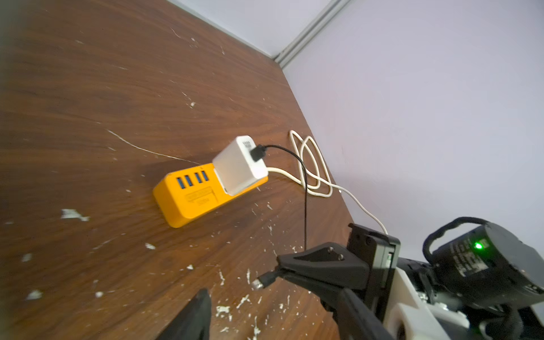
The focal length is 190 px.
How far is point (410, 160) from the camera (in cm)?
53.5
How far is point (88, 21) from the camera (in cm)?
21.9
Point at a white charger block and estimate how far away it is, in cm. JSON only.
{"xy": [238, 171], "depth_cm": 21.9}
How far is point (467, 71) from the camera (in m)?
0.45
